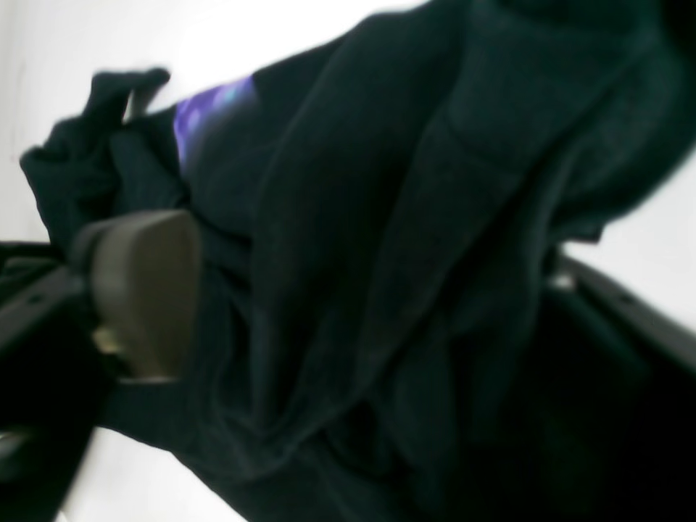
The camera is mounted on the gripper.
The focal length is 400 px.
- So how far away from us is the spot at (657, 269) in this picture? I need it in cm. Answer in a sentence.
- The camera sees the spot at (657, 269) at a depth of 9.8 centimetres.
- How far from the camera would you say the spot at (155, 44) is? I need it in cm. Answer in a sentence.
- From where the picture was taken, the spot at (155, 44) is about 25.8 centimetres away.
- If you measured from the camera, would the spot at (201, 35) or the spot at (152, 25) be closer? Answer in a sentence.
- Of the spot at (152, 25) and the spot at (201, 35), the one nearer the lens is the spot at (201, 35).
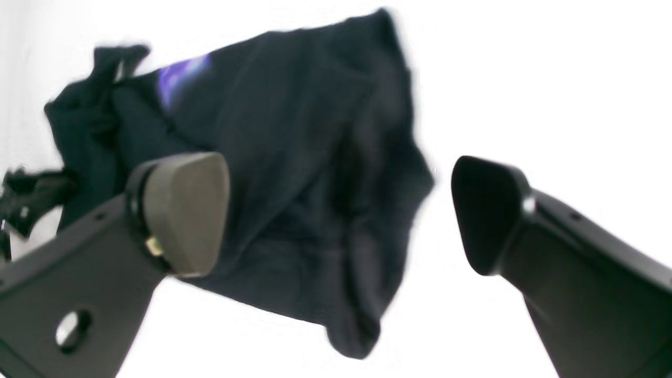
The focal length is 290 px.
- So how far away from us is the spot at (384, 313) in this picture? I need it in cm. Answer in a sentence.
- The camera sees the spot at (384, 313) at a depth of 19.1 centimetres.
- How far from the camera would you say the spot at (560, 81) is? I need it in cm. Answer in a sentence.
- From where the picture was taken, the spot at (560, 81) is about 14.4 centimetres away.
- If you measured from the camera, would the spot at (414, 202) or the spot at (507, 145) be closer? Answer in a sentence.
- Of the spot at (507, 145) and the spot at (414, 202), the one nearer the lens is the spot at (507, 145).
